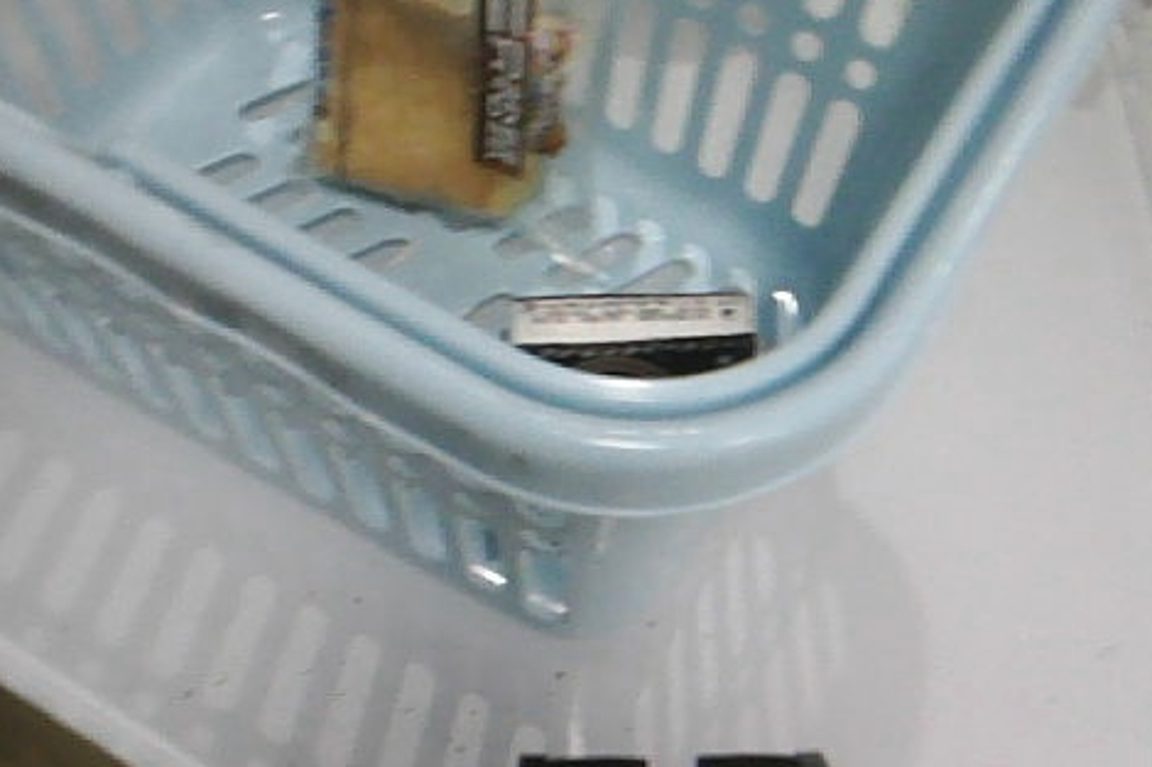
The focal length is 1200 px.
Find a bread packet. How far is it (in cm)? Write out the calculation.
Position in the image: (444, 74)
Endpoints: (318, 78), (565, 93)
Size in pixels = √((565 - 318)² + (93 - 78)²) = 247 px
Real size ≈ 8.2 cm
Depth = focal length · real size / size in pixels = 1200 · 8.2 / 247 = 39.8 cm
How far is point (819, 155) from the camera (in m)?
0.40
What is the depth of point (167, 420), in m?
0.38
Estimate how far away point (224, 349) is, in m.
0.28
